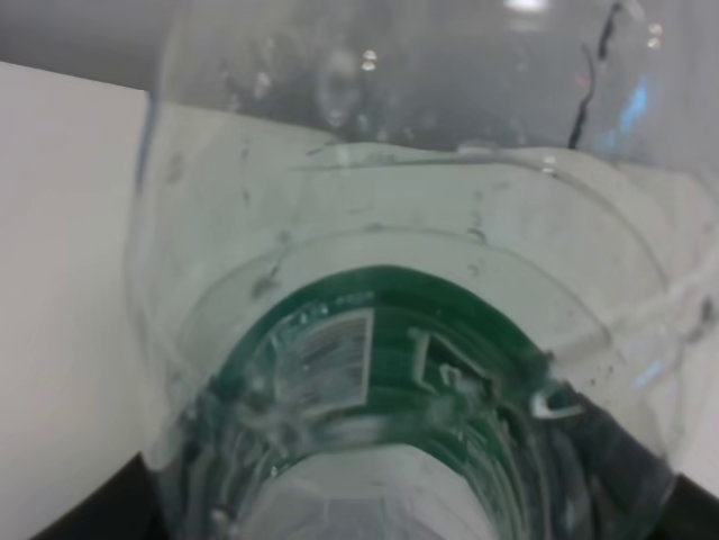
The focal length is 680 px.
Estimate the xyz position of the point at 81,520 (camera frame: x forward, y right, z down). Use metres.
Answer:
(0.080, -0.033, 0.029)

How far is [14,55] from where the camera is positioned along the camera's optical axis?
0.38 metres

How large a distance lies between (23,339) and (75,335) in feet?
0.04

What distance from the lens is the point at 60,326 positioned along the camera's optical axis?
0.629ft

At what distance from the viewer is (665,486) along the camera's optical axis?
92mm

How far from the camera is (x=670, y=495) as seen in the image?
9.0cm

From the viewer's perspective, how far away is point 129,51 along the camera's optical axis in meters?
0.36

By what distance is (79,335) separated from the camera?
190mm

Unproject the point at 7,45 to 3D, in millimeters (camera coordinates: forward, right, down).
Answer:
(371, -191, -121)

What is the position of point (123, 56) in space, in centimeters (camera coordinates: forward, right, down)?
(36.7, -12.7, -11.4)

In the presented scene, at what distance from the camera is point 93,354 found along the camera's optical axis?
0.610 ft

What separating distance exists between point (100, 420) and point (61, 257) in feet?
0.21

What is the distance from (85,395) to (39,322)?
0.03 metres

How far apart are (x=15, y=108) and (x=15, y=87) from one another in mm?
17

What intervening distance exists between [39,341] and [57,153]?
0.302 ft

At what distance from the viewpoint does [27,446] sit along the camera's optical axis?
16.1 cm

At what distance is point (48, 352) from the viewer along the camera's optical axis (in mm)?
184
